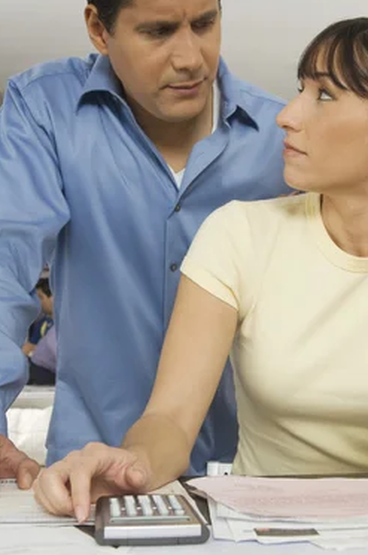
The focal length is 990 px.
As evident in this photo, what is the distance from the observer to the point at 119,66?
1.73 metres

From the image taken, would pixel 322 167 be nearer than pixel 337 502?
No

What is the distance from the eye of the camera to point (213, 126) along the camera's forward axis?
1.90 metres

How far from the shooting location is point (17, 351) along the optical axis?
1477 millimetres

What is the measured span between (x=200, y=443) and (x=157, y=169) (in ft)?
1.68

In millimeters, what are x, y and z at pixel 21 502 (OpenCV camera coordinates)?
(-174, 240, 1069)

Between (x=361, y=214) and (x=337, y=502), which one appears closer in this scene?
(x=337, y=502)

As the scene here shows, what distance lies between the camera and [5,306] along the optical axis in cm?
153

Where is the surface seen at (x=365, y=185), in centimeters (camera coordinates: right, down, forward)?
(28, -14, 150)

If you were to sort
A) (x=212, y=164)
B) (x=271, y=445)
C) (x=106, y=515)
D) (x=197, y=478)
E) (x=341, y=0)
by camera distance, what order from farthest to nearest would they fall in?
(x=341, y=0) → (x=212, y=164) → (x=271, y=445) → (x=197, y=478) → (x=106, y=515)

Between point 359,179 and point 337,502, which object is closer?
point 337,502

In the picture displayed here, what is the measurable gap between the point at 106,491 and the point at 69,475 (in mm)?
96

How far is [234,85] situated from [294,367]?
70 centimetres

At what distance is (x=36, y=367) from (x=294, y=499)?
14.4 feet

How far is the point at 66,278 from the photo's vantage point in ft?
6.06

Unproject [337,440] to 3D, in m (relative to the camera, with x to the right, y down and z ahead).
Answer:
(0.22, 0.23, 1.38)

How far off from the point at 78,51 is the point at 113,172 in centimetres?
509

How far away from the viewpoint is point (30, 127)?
1.77 meters

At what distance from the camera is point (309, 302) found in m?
1.44

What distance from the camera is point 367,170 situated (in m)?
1.48

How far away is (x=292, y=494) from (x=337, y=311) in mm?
433

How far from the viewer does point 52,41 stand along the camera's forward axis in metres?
6.51

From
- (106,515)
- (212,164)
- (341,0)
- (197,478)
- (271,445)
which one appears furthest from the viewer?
(341,0)
